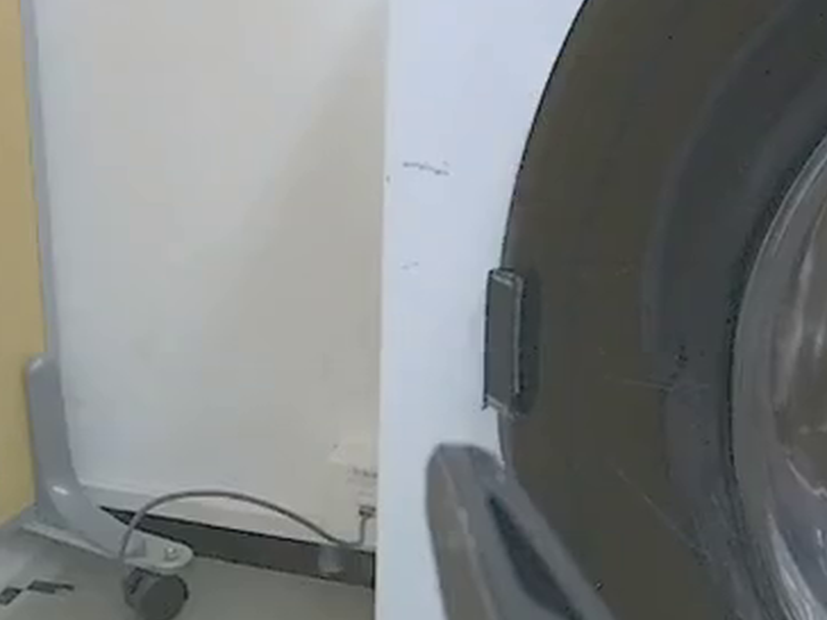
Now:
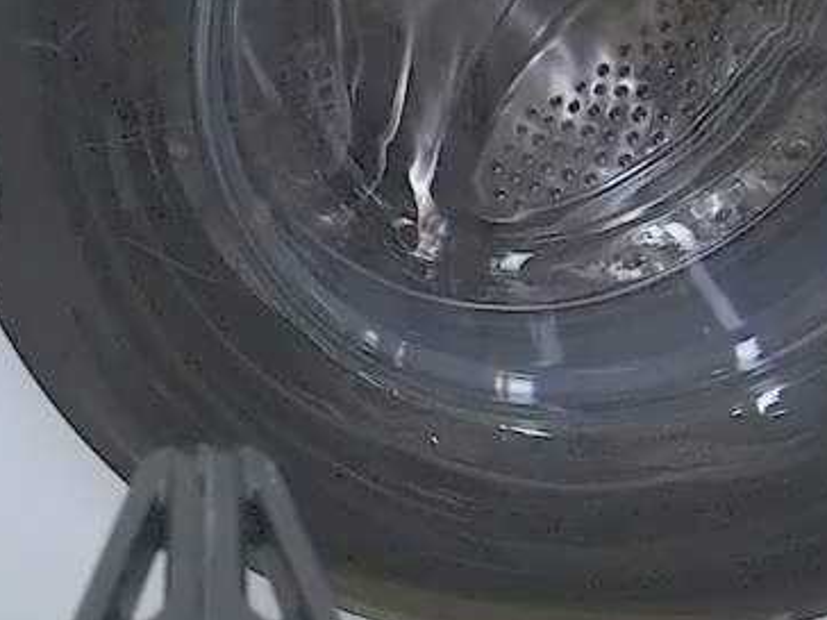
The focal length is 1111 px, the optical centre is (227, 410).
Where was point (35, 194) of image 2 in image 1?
[567, 393]
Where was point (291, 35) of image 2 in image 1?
[818, 278]
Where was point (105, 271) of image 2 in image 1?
[617, 468]
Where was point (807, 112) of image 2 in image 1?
out of view
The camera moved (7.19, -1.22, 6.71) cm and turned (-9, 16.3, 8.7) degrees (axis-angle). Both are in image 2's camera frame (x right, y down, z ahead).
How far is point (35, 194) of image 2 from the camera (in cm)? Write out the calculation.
Same point in image 1: (567, 393)
Lens distortion: small
Without the rotation = (567, 393) rotated by (9, -16.3, -8.7) degrees = (225, 194)
Parallax in x = 225 - 35 = 190 px
Pixels from centre = 225 - 227 = -2 px
Depth = (focal length · move right - pixels from centre · move ahead) / parallax = (1111 · 7.19 - (-2) · 6.71) / 190 = (7988.09 - (-13.42)) / 190 = 8001.51 / 190 = 42.1 cm
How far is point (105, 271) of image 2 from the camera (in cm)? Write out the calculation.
Same point in image 1: (617, 468)
Lens distortion: small
Without the rotation = (617, 468) rotated by (9, -16.3, -8.7) degrees = (279, 261)
Parallax in x = 279 - 105 = 174 px
Pixels from centre = 279 - 227 = 52 px
Depth = (focal length · move right - pixels from centre · move ahead) / parallax = (1111 · 7.19 - 52 · 6.71) / 174 = (7988.09 - 348.92) / 174 = 7639.17 / 174 = 43.9 cm
